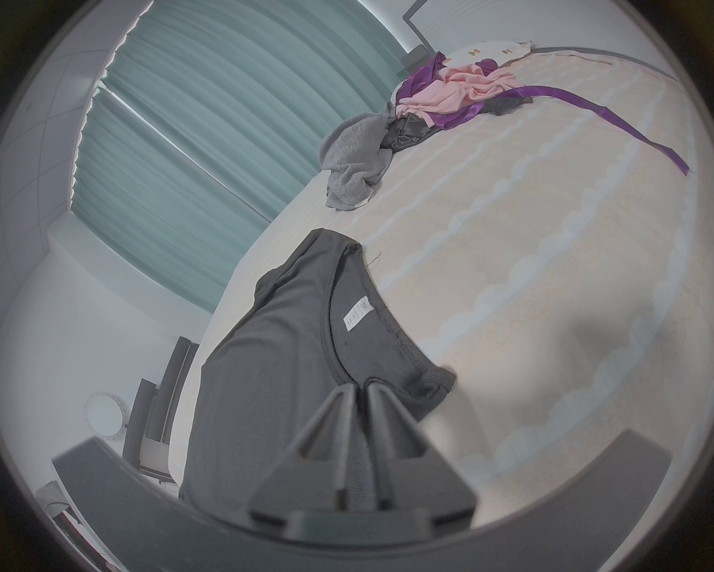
what's the gap in depth from the spot at pixel (x=266, y=317) to the spot at pixel (x=200, y=220)
[cm] Just the number. -> 111
depth of the spot at pixel (x=529, y=311)
[cm] Just the number. -> 9
In this image, which is closer: the spot at pixel (x=449, y=153) or the spot at pixel (x=450, y=228)? -> spot at pixel (x=450, y=228)
What's the distance from my viewpoint to the spot at pixel (x=217, y=157) (cm)? Just the number. -> 111
Tell me the distance between the camera and the spot at pixel (x=387, y=174). [cm] Just the number. -> 32
